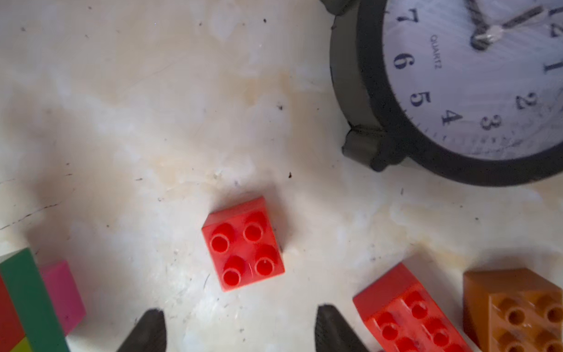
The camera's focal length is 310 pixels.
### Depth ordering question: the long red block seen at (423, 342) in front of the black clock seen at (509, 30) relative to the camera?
Nope

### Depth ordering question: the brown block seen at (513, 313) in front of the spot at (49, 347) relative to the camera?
Nope

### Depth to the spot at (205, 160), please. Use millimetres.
157 mm from the camera.

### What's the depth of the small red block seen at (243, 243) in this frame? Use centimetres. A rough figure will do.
15 cm or so.

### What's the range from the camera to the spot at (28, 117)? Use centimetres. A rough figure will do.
15 cm or so.

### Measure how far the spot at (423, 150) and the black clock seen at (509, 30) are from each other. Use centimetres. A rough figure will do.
Straight line: 6 cm.

